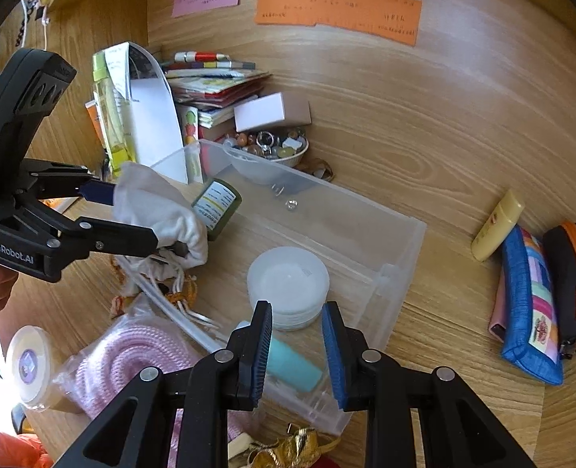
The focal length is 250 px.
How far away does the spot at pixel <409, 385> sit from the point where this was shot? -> 5.8 cm.
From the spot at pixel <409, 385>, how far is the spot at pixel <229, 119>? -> 32.2 cm.
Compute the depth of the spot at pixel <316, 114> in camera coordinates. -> 30.9 cm.
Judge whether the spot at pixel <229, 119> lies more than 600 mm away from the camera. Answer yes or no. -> No.
